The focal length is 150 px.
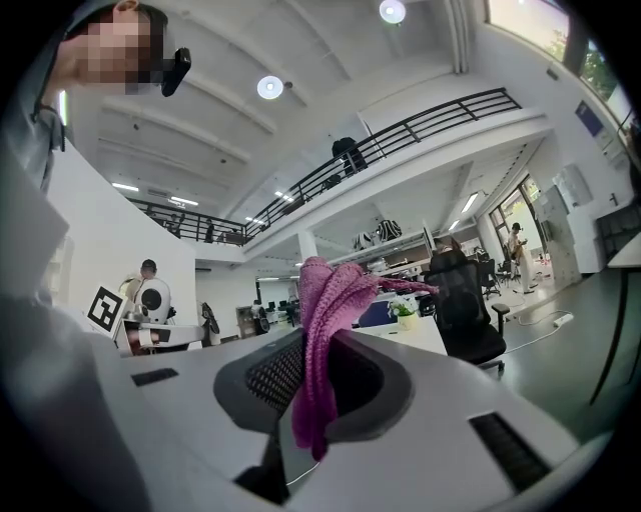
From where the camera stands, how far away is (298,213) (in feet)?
9.999

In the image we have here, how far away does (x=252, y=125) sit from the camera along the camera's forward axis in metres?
3.677

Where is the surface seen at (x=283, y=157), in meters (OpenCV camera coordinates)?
(-1.052, -2.930, 4.083)

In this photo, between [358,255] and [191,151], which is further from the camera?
[191,151]

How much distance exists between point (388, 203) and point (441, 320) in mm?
2555

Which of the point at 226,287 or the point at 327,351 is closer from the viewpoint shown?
the point at 327,351

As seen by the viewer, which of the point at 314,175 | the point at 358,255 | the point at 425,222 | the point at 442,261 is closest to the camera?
the point at 442,261

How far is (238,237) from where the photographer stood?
4.551m

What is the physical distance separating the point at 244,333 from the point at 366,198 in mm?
5391

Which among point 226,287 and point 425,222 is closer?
point 425,222

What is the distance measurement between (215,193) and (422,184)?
24.140 ft

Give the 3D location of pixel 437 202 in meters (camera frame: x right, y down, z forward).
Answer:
(2.993, -1.297, 3.138)

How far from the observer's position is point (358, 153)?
2631mm

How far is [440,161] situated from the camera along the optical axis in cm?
162.4

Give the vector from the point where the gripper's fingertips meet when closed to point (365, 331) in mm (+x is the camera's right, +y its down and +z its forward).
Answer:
(315, 464, 809)

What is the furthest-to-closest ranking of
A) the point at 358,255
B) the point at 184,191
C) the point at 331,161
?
the point at 184,191
the point at 331,161
the point at 358,255

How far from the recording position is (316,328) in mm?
91

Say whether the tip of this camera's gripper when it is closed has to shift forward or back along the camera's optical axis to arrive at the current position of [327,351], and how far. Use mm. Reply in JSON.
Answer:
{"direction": "back", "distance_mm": 19}

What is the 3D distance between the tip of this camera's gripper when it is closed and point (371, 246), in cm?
245.8

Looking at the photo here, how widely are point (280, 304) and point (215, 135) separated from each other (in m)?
6.383

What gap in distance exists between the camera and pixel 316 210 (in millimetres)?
2867

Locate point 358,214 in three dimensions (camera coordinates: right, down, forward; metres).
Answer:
(0.919, -0.917, 3.402)

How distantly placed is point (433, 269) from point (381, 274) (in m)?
0.965

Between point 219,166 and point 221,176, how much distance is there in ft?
1.652

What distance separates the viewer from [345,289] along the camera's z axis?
0.100m

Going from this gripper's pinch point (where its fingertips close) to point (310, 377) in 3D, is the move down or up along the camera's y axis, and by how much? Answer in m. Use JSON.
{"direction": "down", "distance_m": 0.028}

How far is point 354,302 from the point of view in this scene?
10.2cm
